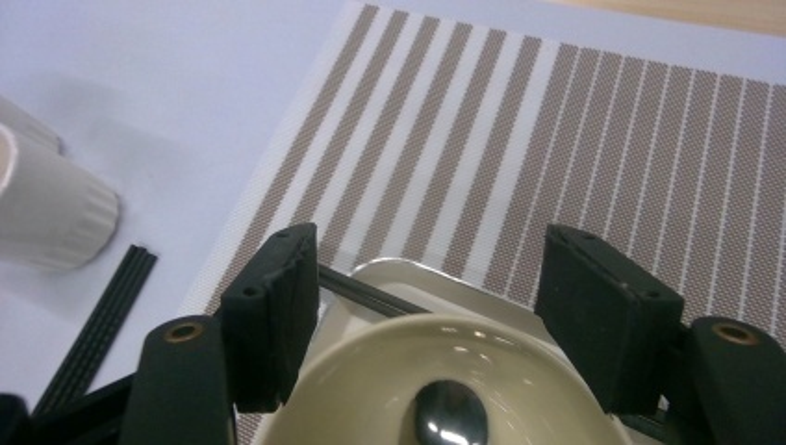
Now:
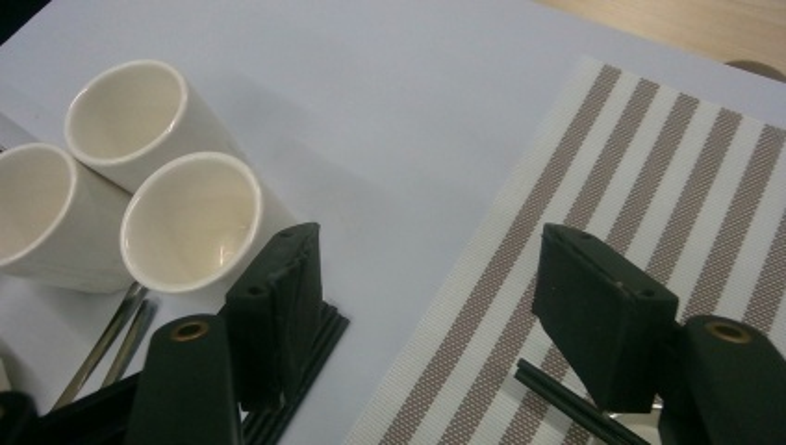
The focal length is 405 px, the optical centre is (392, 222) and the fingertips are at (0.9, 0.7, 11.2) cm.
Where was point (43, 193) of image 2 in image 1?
out of view
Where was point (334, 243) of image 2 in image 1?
[143, 197]
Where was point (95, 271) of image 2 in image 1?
out of view
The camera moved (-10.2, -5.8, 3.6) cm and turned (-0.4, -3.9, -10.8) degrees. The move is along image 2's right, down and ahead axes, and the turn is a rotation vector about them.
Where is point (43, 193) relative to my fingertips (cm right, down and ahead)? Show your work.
Same point in image 1: out of view, so can't triangulate
Estimated depth ~ 21.4 cm
Right of the camera ~ -18.7 cm
Down from the camera ~ -1.6 cm
Offset = (right, down, depth) - fingertips = (-18.7, -1.6, 21.4) - (0.9, 0.7, 11.2) = (-19.6, -2.3, 10.2) cm
Between the fingers? no
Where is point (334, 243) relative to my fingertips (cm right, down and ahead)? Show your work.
Same point in image 1: (143, 197)
Lens distortion: small
Without the rotation = (143, 197) rotated by (0.4, 3.9, 10.8) degrees = (188, 153)
Shift in x = 188 - 334 = -146 px
Pixels from centre = 188 - 392 = -204 px
Depth = (focal length * move right - pixels from centre * move ahead) / shift = (405 * (-10.2) - (-204) * 3.6) / (-146) = (-4131 - (-734.4)) / (-146) = -3396.6 / (-146) = 23.3 cm
Right of the camera = (x - centre x) * depth / focal length = (334 - 392) * 23.3 / 405 = -3.3 cm
Down from the camera = (y - centre y) * depth / focal length = (243 - 222) * 23.3 / 405 = 1.2 cm
Offset = (right, down, depth) - fingertips = (-3.3, 1.2, 23.3) - (0.9, 0.7, 11.2) = (-4.2, 0.5, 12.1) cm
Between the fingers? no
